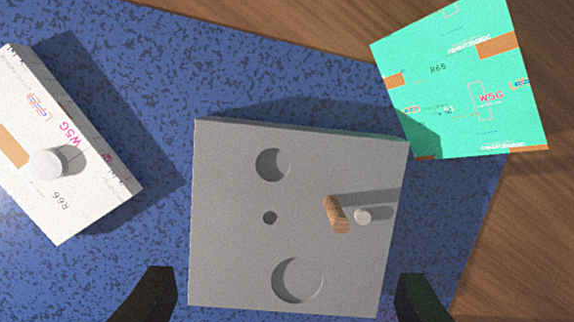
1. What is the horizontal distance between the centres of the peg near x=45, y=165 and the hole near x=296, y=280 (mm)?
176
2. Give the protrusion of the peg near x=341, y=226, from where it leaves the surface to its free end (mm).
43
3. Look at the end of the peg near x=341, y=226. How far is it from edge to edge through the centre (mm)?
9
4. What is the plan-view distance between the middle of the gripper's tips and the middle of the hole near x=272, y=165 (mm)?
34
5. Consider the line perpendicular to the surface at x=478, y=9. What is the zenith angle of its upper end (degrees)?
58
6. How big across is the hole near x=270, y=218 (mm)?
10
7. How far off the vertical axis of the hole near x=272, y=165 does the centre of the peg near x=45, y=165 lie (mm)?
141
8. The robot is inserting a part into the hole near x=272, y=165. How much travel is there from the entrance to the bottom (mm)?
6
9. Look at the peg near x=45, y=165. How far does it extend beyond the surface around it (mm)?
7
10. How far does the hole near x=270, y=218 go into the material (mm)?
5
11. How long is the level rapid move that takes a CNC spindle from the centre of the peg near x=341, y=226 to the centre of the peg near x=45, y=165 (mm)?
179
